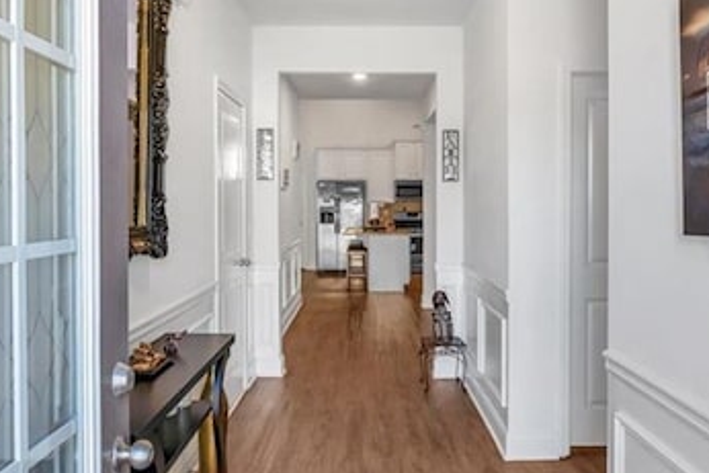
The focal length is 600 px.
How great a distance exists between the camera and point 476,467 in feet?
10.1

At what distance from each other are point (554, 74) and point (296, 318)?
442 centimetres

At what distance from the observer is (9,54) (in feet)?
2.76

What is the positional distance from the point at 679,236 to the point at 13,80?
142 cm

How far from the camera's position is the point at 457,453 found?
3248mm

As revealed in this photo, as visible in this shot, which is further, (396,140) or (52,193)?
(396,140)

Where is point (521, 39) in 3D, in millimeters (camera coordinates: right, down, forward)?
(891, -1050, 3172)

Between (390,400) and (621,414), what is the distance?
2.44 meters

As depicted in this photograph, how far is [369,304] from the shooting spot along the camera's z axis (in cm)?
787

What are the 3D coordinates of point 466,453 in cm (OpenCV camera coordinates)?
(60, 116, 325)

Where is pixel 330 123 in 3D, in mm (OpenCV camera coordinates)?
(-403, -1957, 10387)

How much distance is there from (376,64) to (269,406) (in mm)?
2615

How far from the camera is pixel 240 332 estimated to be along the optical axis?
4243 millimetres

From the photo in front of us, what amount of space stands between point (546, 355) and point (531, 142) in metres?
1.14

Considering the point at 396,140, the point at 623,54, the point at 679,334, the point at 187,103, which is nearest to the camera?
the point at 679,334

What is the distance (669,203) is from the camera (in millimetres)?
1503

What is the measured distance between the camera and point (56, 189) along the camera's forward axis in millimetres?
967

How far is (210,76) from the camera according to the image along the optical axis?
3.41 metres

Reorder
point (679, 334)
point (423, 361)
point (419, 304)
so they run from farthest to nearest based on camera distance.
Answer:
point (419, 304)
point (423, 361)
point (679, 334)

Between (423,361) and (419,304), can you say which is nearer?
(423,361)

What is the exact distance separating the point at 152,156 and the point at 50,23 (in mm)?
1544

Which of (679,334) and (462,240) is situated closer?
(679,334)

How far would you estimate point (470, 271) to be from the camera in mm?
4355
